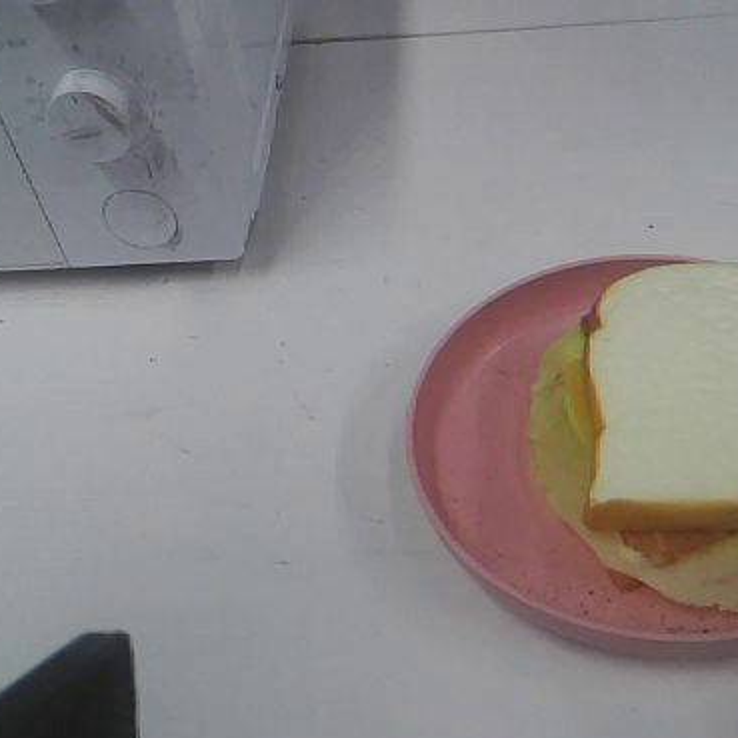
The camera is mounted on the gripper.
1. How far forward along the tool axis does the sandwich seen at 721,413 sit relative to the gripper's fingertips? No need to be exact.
Roughly 26 cm
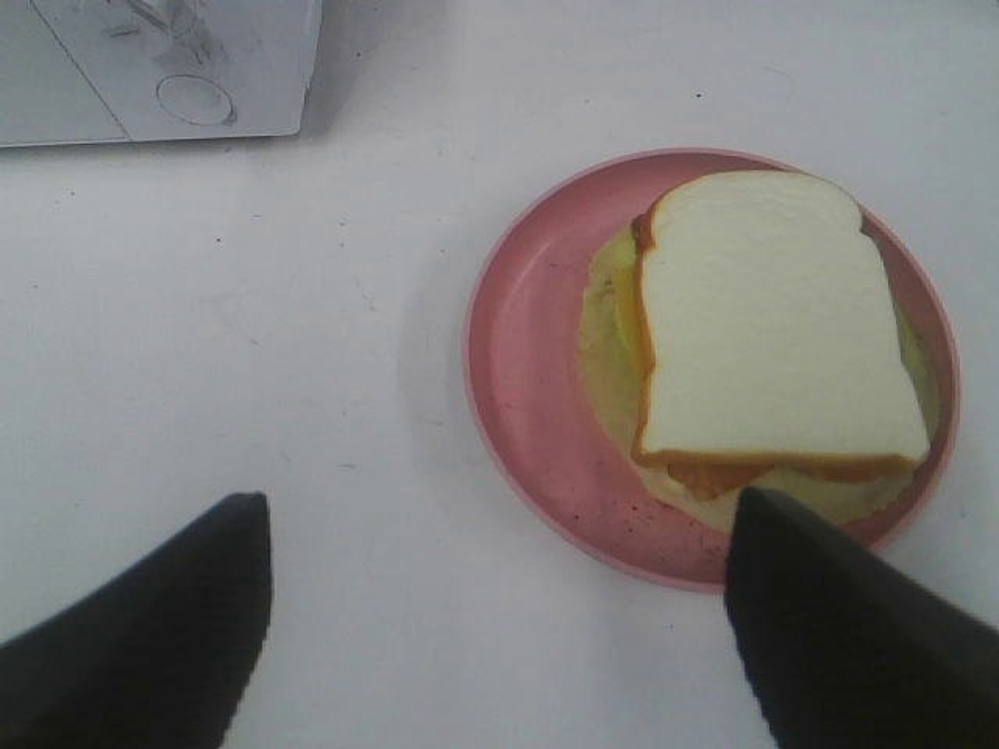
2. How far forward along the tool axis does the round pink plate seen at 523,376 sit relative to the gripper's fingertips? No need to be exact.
Roughly 23 cm
